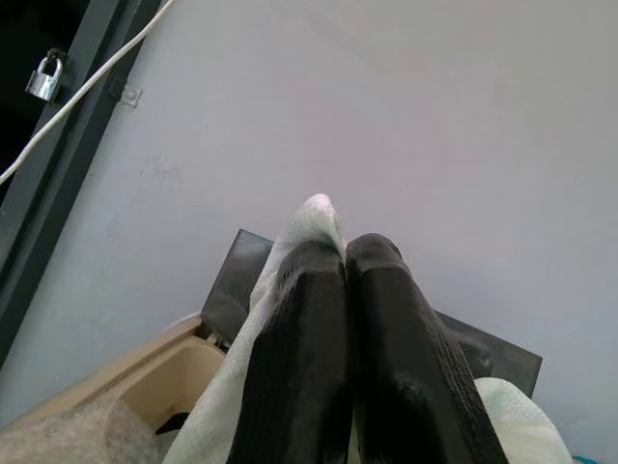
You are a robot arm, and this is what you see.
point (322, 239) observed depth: 0.089 m
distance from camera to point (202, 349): 0.512 m
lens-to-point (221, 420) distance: 0.077 m
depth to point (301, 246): 0.088 m
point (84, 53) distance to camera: 0.741 m
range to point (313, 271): 0.070 m
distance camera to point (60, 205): 0.726 m
